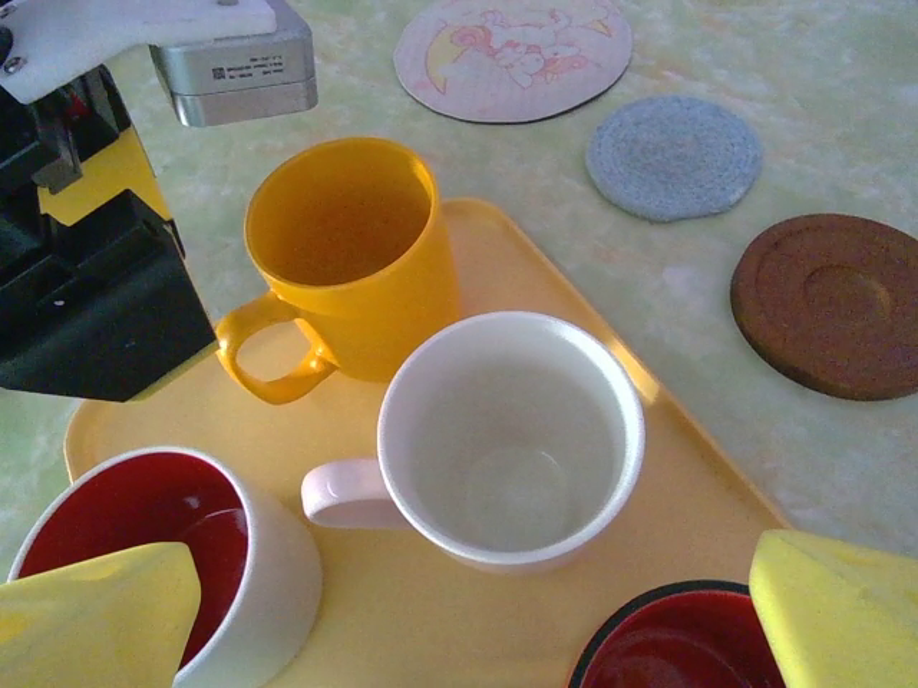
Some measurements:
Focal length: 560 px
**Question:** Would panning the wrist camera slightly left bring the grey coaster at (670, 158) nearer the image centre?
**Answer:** No

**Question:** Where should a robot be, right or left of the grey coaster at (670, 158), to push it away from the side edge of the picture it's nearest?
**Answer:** Right

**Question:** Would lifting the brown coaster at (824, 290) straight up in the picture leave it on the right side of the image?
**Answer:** Yes

